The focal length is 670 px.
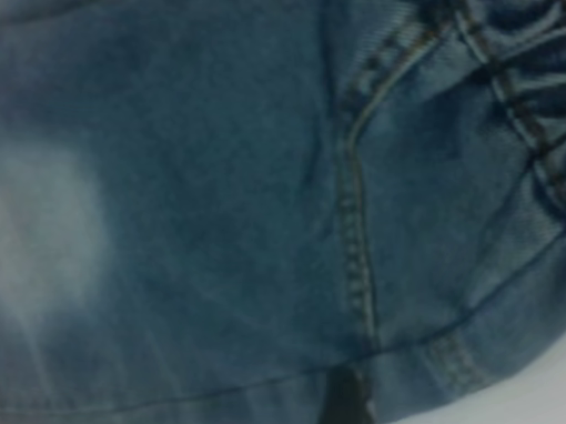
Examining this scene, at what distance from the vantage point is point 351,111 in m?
0.206

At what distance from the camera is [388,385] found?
215mm

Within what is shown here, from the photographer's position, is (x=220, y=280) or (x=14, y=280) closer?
(x=220, y=280)

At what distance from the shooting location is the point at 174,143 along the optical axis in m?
0.269

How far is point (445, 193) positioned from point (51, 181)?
210 mm

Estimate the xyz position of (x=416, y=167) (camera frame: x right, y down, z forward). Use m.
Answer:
(0.039, -0.013, 0.198)

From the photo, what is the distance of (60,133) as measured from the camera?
0.318m

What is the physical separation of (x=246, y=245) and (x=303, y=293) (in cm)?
3.1

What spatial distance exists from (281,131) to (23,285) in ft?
0.672

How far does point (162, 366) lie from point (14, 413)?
14.9 centimetres

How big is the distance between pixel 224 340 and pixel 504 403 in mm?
112

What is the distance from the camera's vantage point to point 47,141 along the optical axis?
0.326 m

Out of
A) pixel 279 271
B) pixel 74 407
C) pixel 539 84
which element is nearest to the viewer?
pixel 539 84

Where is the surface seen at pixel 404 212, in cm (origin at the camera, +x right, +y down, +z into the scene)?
(3.7, 0.0, 20.4)

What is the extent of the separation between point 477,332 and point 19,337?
275mm

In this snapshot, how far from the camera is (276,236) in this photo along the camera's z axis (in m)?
0.241

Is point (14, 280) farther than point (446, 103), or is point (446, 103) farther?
point (14, 280)

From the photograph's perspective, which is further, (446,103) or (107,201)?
(107,201)

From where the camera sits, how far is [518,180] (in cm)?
17.7

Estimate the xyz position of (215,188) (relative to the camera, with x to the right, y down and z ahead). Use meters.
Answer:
(-0.026, -0.009, 0.259)

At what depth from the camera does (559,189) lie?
0.169 meters

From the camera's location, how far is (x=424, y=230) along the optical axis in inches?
7.88

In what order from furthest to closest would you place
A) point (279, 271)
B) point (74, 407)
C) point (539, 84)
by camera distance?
1. point (74, 407)
2. point (279, 271)
3. point (539, 84)
